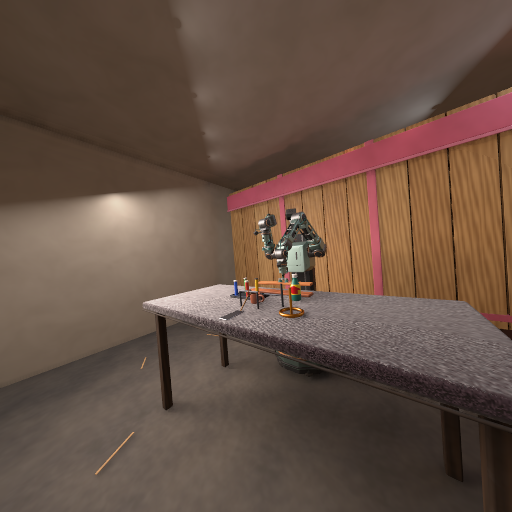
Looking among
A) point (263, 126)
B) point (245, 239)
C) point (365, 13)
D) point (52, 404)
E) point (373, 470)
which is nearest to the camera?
point (373, 470)

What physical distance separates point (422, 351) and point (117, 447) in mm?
1622

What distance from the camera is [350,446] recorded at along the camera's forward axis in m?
0.96

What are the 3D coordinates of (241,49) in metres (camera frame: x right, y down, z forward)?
(-0.109, -1.549, 1.351)

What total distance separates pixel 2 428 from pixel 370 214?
143.01 inches

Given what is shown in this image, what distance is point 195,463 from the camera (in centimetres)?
93.8

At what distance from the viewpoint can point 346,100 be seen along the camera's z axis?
1.90 meters

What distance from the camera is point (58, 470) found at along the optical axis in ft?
3.13

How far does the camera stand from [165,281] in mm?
2907

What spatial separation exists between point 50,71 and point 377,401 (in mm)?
3434

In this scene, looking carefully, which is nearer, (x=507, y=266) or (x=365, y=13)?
(x=365, y=13)

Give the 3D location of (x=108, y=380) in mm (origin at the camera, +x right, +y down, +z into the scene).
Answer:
(-1363, 1150, 1664)

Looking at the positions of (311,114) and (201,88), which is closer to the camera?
(201,88)

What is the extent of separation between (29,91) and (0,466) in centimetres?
268.6

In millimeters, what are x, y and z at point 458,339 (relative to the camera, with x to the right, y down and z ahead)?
(572, 236, 509)

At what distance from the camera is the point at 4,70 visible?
137.0cm

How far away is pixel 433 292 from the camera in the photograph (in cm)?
185.3

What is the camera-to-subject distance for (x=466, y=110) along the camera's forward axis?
5.305 ft

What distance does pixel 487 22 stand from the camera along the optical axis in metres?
1.30

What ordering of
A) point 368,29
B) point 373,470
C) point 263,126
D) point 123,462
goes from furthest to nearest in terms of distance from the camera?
point 263,126
point 368,29
point 123,462
point 373,470

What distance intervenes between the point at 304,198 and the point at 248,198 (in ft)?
3.41

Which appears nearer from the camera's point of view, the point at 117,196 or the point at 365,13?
the point at 365,13

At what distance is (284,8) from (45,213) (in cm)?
280.9
